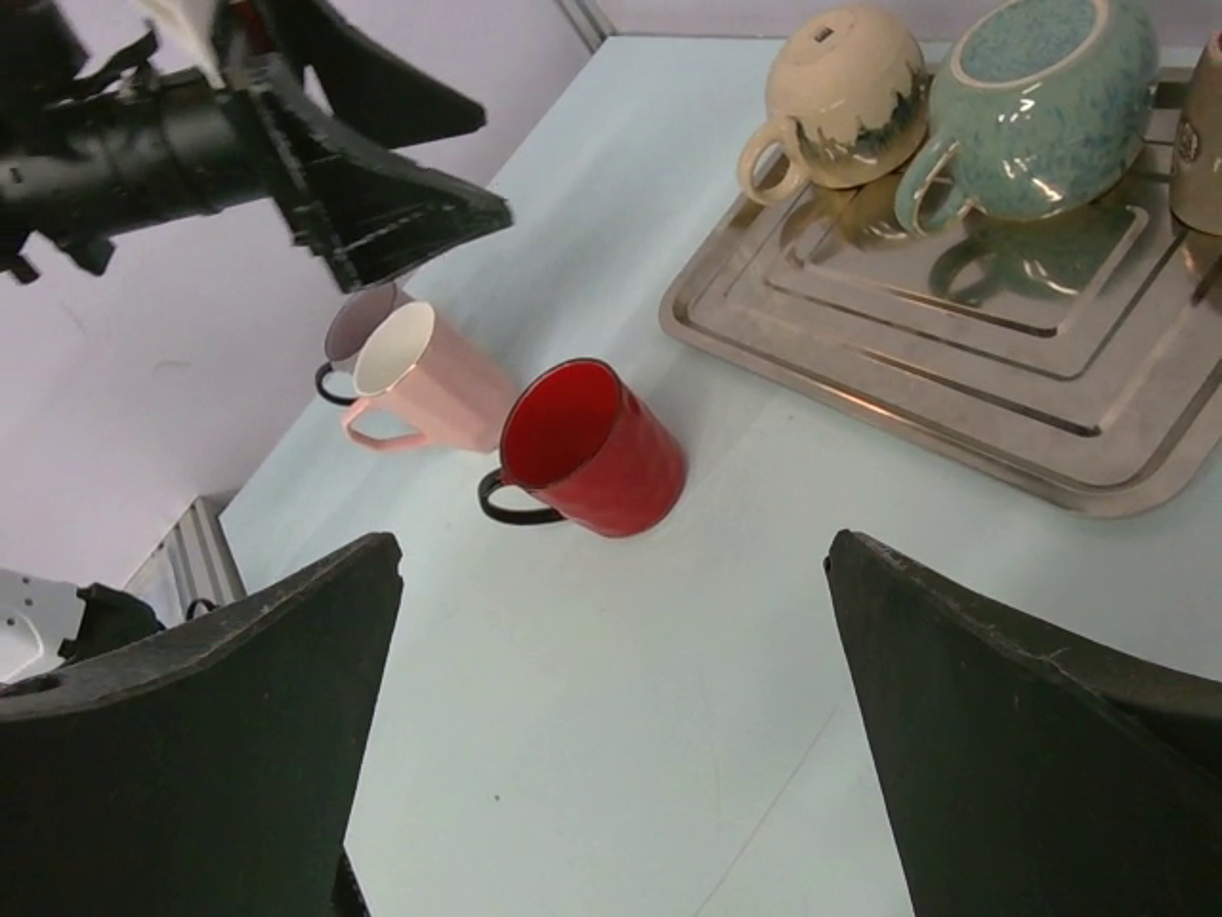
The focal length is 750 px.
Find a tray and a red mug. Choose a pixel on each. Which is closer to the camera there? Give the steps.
Tray: pixel (1045, 352), depth ~ 38.0 cm
Red mug: pixel (569, 415), depth ~ 48.2 cm
Comparison: 38.0 < 48.2
Closer to the camera: tray
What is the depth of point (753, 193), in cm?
51.9
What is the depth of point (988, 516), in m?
0.358
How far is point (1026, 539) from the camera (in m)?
0.343
